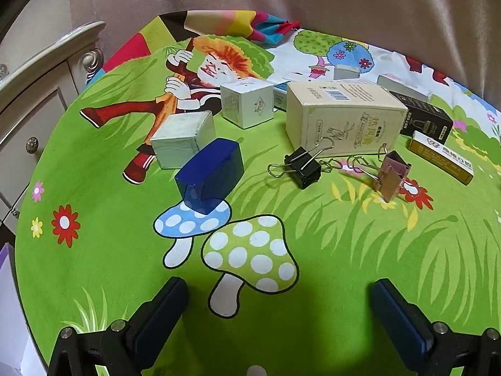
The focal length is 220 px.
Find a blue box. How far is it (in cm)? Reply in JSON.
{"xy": [212, 179], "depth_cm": 13.3}
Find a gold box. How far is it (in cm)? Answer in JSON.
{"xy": [442, 156], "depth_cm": 17.1}
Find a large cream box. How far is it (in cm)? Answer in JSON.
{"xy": [346, 118], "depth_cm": 15.0}
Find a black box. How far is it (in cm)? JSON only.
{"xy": [426, 118], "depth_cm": 19.1}
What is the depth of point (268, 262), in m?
0.121
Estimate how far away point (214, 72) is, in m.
0.242
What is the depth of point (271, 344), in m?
0.094
